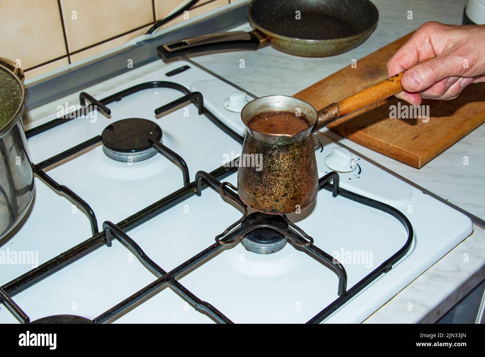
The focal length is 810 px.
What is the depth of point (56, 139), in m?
0.873
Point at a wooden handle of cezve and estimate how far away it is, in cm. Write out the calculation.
Position in the image: (359, 100)
Endpoints: (313, 129), (405, 70)
Apparent span = √((405 - 313)² + (129 - 70)²) = 109 px
True span ≈ 9.8 cm
Depth = focal length × true span / apparent span = 810 × 9.8 / 109 = 72.8 cm
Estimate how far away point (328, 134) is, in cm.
89.6
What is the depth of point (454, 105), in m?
0.914
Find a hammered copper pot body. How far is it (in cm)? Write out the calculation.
Position in the image: (278, 161)
Endpoints: (277, 213), (279, 95)
Apparent span = √((279 - 277)² + (213 - 95)²) = 118 px
True span ≈ 10.2 cm
Depth = focal length × true span / apparent span = 810 × 10.2 / 118 = 70.0 cm
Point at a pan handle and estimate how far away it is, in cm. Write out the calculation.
Position in the image: (213, 43)
Endpoints: (156, 49), (267, 37)
Apparent span = √((267 - 156)² + (49 - 37)²) = 112 px
True span ≈ 13.3 cm
Depth = focal length × true span / apparent span = 810 × 13.3 / 112 = 96.2 cm
